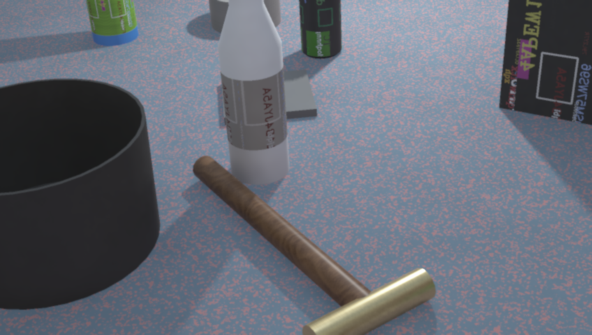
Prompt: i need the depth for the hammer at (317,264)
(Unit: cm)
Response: 67.9cm

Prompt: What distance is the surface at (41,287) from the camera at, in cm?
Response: 67.4cm

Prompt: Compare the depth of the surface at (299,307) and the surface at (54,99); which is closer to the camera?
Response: the surface at (299,307)

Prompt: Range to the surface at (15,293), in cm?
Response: 67.6cm

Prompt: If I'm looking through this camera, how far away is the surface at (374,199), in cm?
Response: 79.6cm

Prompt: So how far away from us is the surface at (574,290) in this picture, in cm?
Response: 67.2cm

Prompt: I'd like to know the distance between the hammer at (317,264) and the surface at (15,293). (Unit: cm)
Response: 24.7cm

